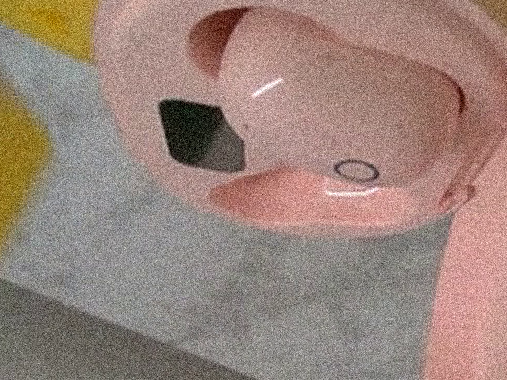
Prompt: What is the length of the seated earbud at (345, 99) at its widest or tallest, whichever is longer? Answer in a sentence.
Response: It's about 0.021 meters long.

